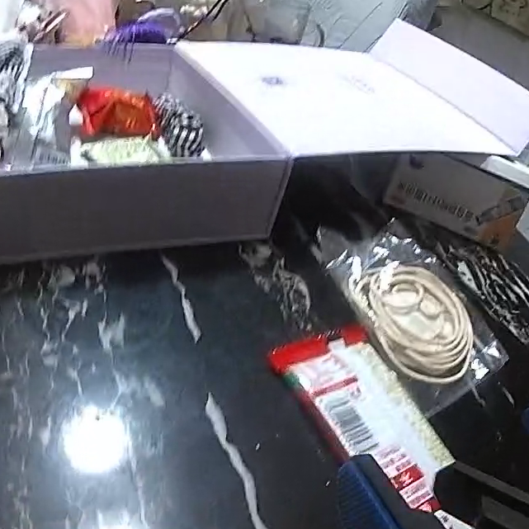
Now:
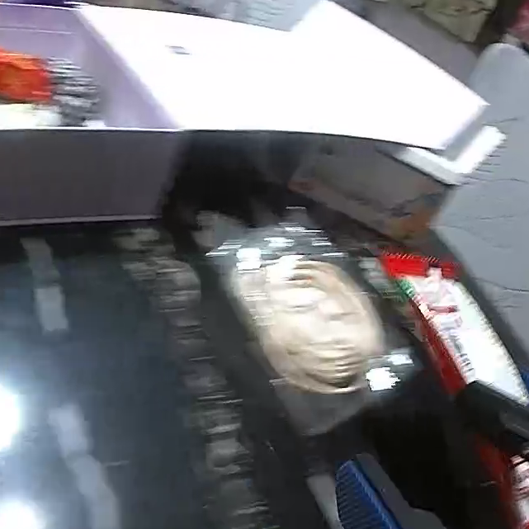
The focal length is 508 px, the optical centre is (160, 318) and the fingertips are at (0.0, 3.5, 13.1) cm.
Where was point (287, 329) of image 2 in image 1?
[395, 328]
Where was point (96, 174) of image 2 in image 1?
[213, 200]
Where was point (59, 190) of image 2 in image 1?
[183, 215]
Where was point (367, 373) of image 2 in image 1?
[470, 363]
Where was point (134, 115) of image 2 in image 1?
[243, 145]
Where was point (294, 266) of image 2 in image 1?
[394, 272]
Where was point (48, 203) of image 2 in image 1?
[172, 227]
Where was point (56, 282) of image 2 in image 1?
[185, 297]
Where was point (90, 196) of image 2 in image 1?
[208, 220]
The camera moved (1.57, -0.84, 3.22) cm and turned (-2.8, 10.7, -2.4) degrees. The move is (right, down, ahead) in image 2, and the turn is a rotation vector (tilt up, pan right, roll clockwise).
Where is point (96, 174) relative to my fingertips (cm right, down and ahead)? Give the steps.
Match in image 1: (213, 200)
Lens distortion: too large to triangulate
Estimated depth ≈ 24.9 cm
Right of the camera ≈ -3.2 cm
Down from the camera ≈ -7.3 cm
Offset = (right, down, depth) - fingertips = (-3.2, -7.3, 24.9) - (0.0, 3.5, 13.1) = (-3.2, -10.8, 11.8) cm
Between the fingers? no
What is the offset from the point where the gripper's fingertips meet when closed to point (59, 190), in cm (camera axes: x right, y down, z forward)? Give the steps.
Match in image 1: (183, 215)
Lens distortion: too large to triangulate
Estimated depth ≈ 24.7 cm
Right of the camera ≈ -5.1 cm
Down from the camera ≈ -6.4 cm
Offset = (right, down, depth) - fingertips = (-5.1, -6.4, 24.7) - (0.0, 3.5, 13.1) = (-5.1, -9.9, 11.6) cm
Between the fingers? no
